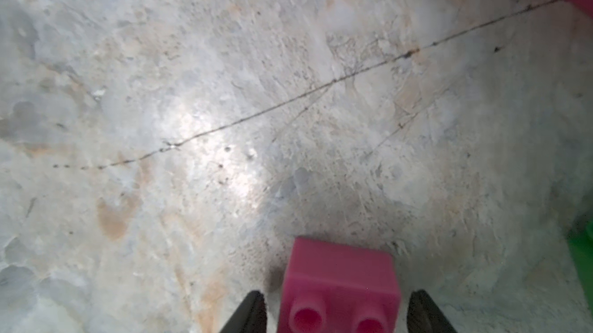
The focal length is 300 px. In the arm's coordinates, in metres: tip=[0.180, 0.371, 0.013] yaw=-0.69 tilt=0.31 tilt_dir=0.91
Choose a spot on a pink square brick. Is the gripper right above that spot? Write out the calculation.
Pink square brick: pixel (339, 317)
Going straight down, the gripper lands at: (332, 308)
Offset right in the picture ≈ 0.002 m
Offset up in the picture ≈ 0.005 m, ignoring height (the point only appears below the landing spot because of the viewpoint)
Picture right, in the arm's axes = (cos(yaw), sin(yaw)) = (cos(-0.69), sin(-0.69)) = (0.771, -0.637)
Picture up, in the arm's axes = (-sin(yaw), cos(yaw)) = (0.637, 0.771)
Move = offset right × picture right + offset up × picture up = 0.002 × (0.771, -0.637) + 0.005 × (0.637, 0.771) = (0.005, 0.003) m
Target = tip + move = (0.180, 0.371) + (0.005, 0.003) = (0.185, 0.374) m
Distance to move = √(0.005² + 0.003²) = 0.006 m
Lined up (within 0.02 m)? 0.006 < 0.02, so yes
